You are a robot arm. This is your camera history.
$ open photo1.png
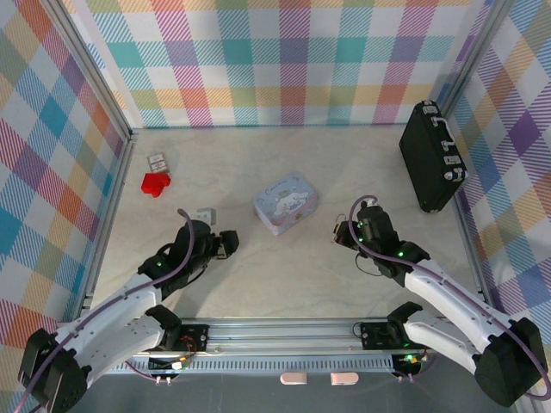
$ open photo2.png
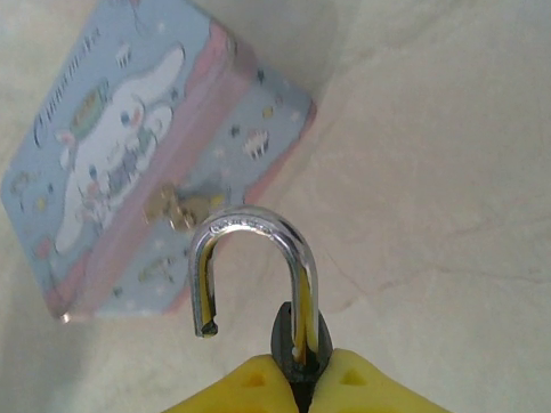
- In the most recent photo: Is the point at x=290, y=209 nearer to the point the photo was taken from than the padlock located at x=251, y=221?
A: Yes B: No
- B
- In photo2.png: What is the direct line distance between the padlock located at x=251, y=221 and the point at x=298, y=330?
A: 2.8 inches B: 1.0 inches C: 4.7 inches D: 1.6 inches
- B
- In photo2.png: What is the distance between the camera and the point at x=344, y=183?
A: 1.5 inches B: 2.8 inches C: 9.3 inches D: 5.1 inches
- C
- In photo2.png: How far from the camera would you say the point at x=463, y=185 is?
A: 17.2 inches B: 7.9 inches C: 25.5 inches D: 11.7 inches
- B
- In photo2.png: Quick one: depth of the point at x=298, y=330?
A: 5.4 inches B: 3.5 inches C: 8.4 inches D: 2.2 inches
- B
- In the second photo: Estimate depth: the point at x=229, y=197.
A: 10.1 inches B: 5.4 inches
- A
